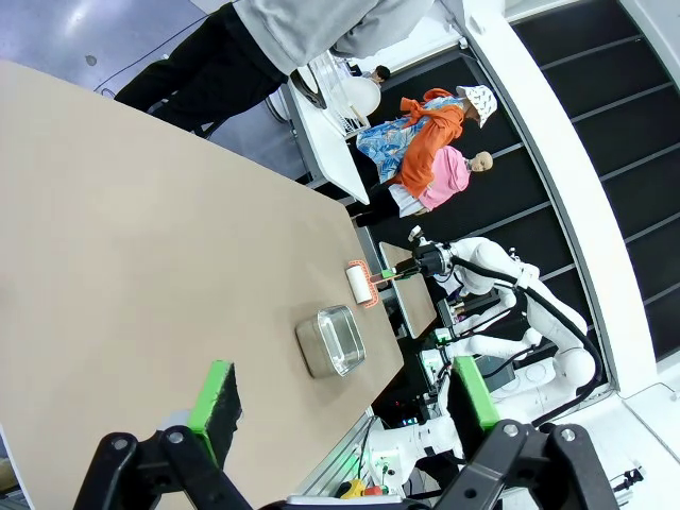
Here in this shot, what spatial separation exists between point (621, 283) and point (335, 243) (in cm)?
357.8

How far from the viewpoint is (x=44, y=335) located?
0.26 meters

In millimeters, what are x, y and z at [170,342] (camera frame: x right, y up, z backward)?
(-194, -94, -408)

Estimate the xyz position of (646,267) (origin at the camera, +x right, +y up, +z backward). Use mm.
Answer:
(3148, -67, -3071)

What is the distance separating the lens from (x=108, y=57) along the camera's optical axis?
5.167 ft

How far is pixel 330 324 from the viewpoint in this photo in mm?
720

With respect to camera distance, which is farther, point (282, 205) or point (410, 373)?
point (410, 373)

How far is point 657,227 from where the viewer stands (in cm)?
299.0

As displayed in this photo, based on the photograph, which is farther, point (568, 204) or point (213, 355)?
point (568, 204)

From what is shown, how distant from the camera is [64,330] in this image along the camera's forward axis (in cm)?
28.6

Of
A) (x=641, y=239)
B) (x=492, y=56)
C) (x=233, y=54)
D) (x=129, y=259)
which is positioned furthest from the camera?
(x=492, y=56)

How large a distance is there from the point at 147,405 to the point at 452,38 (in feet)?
14.23

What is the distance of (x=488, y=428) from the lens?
10.2 cm

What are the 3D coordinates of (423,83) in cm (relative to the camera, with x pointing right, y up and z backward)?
(92.5, 195.0, -388.0)

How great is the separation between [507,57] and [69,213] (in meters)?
4.29

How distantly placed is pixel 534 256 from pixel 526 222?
369 millimetres

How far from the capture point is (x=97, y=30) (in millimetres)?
1518

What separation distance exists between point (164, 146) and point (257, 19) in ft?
2.50

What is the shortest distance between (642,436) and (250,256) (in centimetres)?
346.0

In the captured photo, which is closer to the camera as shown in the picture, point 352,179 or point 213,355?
point 213,355

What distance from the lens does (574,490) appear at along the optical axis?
73 mm

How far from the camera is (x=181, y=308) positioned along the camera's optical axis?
17.55 inches

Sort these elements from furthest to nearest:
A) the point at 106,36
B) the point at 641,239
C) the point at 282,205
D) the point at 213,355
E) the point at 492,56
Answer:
the point at 492,56 > the point at 641,239 > the point at 106,36 > the point at 282,205 > the point at 213,355
